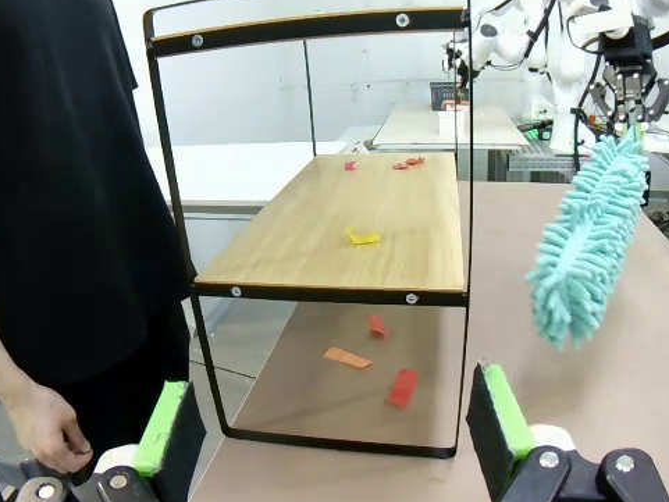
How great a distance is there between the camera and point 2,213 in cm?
42.4

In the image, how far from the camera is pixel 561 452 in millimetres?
95

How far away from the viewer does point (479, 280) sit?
667mm

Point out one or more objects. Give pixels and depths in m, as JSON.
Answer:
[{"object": "shelf", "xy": [337, 228], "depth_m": 0.442}]

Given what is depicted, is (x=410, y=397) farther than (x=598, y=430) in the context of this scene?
Yes

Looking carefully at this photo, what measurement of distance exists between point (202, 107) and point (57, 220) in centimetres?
186.9

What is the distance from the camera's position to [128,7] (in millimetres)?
1659

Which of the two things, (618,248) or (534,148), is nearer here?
(618,248)

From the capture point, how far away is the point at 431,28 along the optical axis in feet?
0.851

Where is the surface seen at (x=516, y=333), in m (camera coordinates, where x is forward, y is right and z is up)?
(0.545, 0.209, -0.093)

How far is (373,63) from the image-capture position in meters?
3.176

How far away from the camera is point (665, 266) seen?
2.147ft

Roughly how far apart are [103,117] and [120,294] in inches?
8.46

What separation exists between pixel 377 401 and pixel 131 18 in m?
1.792

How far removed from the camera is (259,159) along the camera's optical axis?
4.804ft

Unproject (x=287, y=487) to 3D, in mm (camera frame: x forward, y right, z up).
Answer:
(372, -36, -190)

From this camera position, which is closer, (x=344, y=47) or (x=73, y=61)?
(x=73, y=61)

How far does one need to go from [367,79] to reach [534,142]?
1.554m
